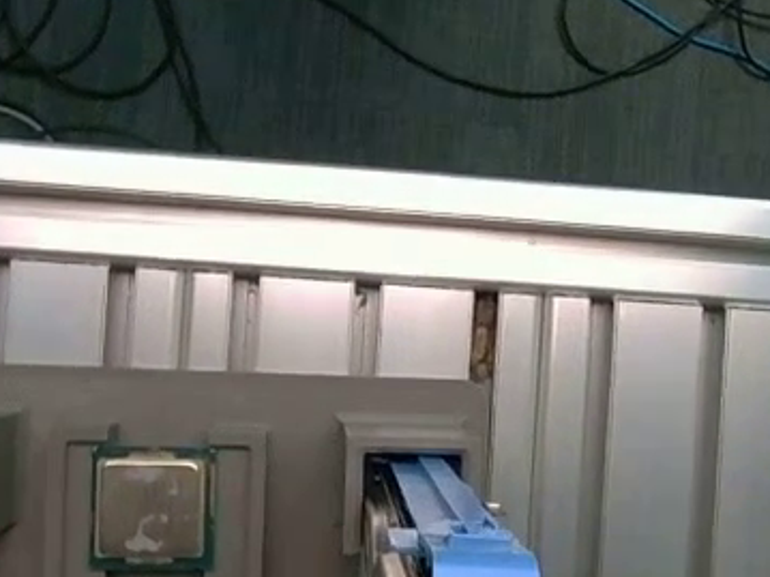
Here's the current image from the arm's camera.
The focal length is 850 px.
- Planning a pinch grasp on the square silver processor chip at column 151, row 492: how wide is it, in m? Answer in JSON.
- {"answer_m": 0.034}
